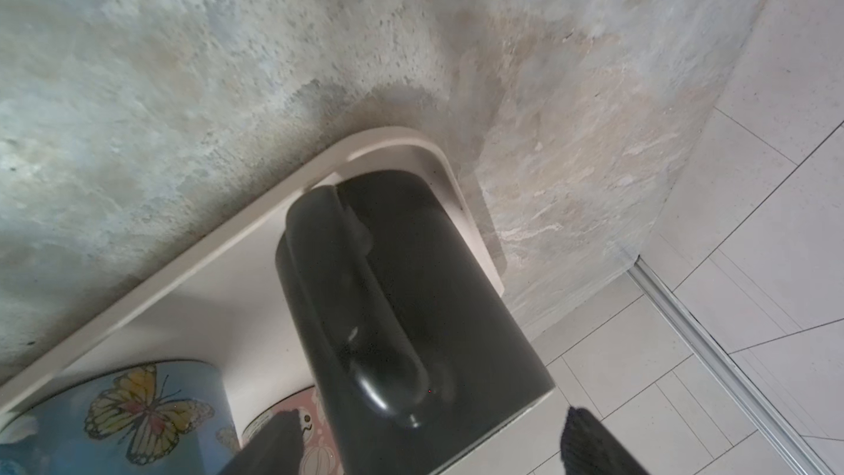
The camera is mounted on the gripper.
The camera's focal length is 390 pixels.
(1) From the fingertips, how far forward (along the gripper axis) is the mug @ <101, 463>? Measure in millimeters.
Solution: 31 mm
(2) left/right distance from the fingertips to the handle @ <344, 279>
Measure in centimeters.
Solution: left by 2.1 cm
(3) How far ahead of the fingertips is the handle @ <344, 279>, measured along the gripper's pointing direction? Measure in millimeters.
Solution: 16 mm
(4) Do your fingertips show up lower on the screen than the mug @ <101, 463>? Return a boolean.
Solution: false
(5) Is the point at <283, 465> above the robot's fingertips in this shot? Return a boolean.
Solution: false
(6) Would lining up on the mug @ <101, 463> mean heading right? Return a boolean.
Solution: false
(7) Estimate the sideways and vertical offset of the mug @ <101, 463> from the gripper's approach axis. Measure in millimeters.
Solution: left by 123 mm, down by 59 mm
